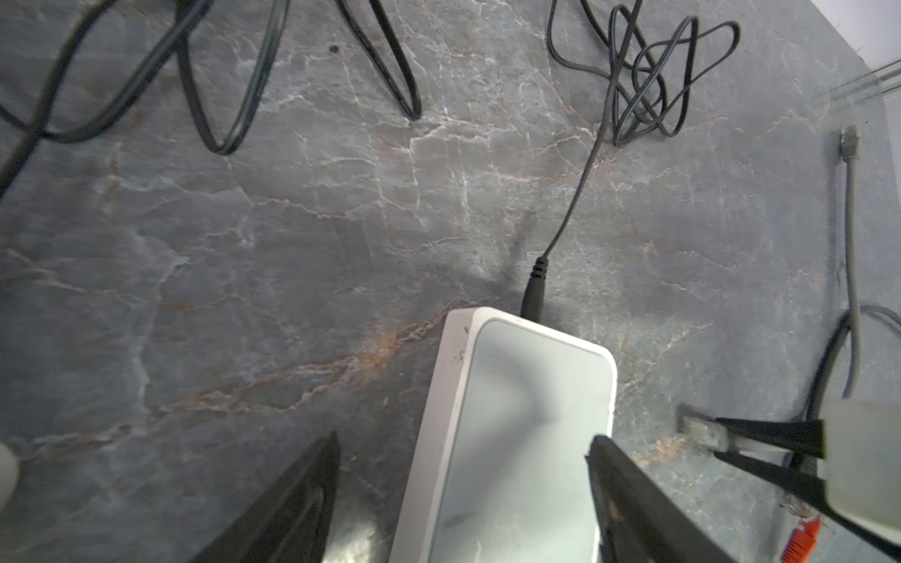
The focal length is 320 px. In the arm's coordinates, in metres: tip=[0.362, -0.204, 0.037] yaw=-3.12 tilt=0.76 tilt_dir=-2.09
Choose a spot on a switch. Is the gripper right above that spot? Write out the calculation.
Switch: at (516, 420)
Going straight down, the gripper lands at: (449, 458)
Error right in the picture ≈ 0.024 m
Error up in the picture ≈ 0.007 m
Picture right, in the arm's axes = (cos(yaw), sin(yaw)) = (cos(-3.12), sin(-3.12)) = (-1.000, -0.022)
Picture up, in the arm's axes = (-sin(yaw), cos(yaw)) = (0.022, -1.000)
Move = error right * picture right + error up * picture up = 0.024 * (-1.000, -0.022) + 0.007 * (0.022, -1.000) = (-0.024, -0.008) m
New position = tip + move = (0.362, -0.204) + (-0.024, -0.008) = (0.338, -0.212) m
Distance to move = sqrt((-0.024)^2 + (-0.008)^2) = 0.025 m
Lined up (within 0.02 m)? 0.025 >= 0.02, so no
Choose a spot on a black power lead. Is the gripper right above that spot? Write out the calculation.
Black power lead: at (534, 288)
Going straight down, the gripper lands at: (449, 458)
Error right in the picture ≈ 0.039 m
Error up in the picture ≈ 0.051 m
Picture right, in the arm's axes = (cos(yaw), sin(yaw)) = (cos(-3.12), sin(-3.12)) = (-1.000, -0.022)
Picture up, in the arm's axes = (-sin(yaw), cos(yaw)) = (0.022, -1.000)
Move = error right * picture right + error up * picture up = 0.039 * (-1.000, -0.022) + 0.051 * (0.022, -1.000) = (-0.038, -0.052) m
New position = tip + move = (0.362, -0.204) + (-0.038, -0.052) = (0.324, -0.256) m
Distance to move = sqrt((-0.038)^2 + (-0.052)^2) = 0.064 m
Lined up (within 0.02 m)? 0.064 >= 0.02, so no
